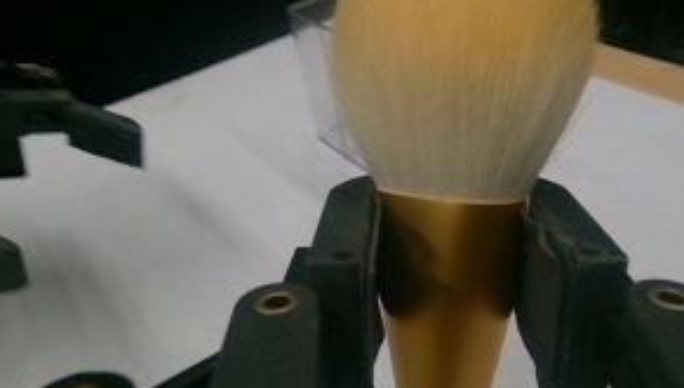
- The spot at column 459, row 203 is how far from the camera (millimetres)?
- 79 mm
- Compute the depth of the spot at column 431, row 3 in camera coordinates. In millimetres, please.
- 69 mm
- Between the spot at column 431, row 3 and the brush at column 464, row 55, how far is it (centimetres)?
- 0.8 cm
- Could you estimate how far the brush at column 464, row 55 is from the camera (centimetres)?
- 6.8 cm
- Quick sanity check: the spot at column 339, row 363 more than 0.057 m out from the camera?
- Yes
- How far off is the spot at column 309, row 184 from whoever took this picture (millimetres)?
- 358 mm
